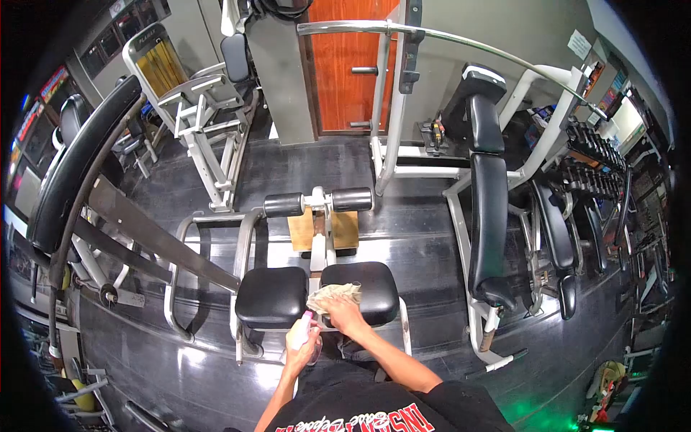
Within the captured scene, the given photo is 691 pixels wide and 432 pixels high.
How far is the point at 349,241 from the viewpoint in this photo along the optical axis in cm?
140.3

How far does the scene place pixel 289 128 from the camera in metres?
1.686

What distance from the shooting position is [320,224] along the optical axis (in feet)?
3.714

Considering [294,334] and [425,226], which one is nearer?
[294,334]

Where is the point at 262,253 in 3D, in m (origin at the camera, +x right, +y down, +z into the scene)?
(-0.597, 0.229, 1.503)

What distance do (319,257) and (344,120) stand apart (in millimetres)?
1294

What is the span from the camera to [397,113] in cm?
92.5

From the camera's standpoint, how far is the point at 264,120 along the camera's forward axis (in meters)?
2.010

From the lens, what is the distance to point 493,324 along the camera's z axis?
100.5cm

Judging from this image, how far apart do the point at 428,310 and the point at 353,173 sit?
1167mm

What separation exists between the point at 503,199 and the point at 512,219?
73.1 centimetres

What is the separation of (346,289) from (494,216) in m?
0.980

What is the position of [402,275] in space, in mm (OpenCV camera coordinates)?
(385, 363, 1421)

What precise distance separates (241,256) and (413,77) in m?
1.333

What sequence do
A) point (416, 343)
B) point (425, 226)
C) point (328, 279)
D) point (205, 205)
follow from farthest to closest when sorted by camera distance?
point (205, 205), point (425, 226), point (416, 343), point (328, 279)

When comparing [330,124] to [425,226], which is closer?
[425,226]

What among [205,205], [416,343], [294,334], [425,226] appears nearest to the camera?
[294,334]

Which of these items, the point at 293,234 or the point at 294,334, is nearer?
the point at 294,334

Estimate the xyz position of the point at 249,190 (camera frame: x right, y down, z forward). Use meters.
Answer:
(-0.801, -0.262, 1.721)

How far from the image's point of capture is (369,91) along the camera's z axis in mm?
1440

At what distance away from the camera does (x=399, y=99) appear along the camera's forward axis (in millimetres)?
846

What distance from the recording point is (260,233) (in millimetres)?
1536

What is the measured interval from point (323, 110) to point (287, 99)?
32.2cm
